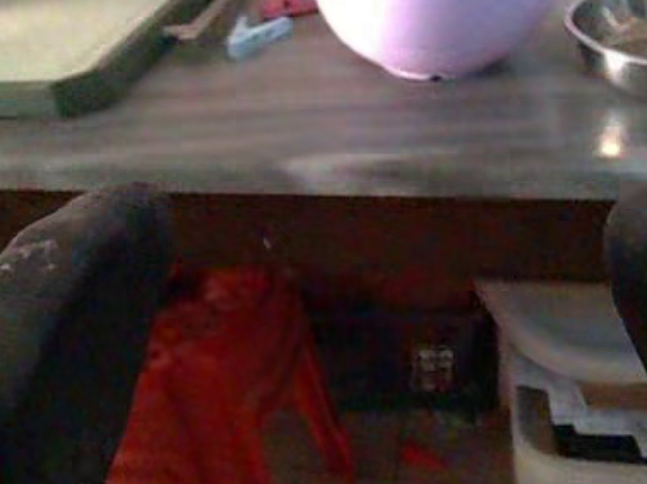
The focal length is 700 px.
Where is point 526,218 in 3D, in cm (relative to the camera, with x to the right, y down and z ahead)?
(8.9, -1.0, 30.0)

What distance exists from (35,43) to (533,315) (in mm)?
564

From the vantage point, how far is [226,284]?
2.138 ft

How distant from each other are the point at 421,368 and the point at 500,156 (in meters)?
0.74

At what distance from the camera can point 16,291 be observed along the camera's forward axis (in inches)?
2.66

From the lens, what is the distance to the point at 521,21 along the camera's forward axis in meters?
0.33

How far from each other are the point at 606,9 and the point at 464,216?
169mm

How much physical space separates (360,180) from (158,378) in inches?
13.42

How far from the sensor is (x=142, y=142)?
338 mm

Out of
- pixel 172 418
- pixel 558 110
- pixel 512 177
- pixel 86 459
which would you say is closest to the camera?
pixel 86 459

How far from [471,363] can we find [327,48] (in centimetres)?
67.7

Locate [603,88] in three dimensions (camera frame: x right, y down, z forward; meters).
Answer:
(0.142, -0.078, 0.341)

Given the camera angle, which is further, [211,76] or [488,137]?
[211,76]

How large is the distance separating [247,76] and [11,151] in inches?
5.13

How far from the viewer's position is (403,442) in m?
0.99

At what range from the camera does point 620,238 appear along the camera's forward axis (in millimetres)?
94

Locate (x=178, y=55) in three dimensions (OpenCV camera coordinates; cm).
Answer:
(-9.0, -11.6, 42.8)

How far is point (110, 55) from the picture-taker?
384mm

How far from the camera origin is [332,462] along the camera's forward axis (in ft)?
3.04

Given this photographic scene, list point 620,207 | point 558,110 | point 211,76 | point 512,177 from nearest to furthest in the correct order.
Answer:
point 620,207 → point 512,177 → point 558,110 → point 211,76

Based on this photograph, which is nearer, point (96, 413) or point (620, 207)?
point (96, 413)

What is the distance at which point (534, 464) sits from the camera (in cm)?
76.3

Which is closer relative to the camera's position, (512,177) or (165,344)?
(512,177)
